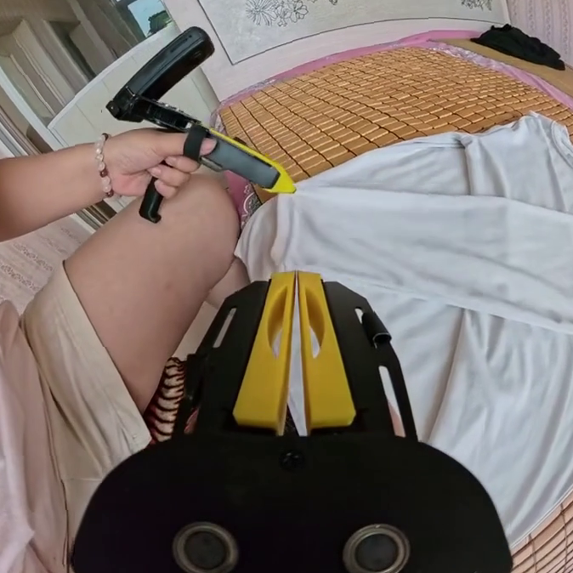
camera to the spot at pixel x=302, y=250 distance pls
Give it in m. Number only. 0.297
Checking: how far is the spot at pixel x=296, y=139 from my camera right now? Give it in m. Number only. 0.437
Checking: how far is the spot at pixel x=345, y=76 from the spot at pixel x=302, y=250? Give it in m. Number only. 0.711
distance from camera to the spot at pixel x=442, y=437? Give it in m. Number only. 0.159
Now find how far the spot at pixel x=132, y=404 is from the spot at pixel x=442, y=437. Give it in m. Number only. 0.323
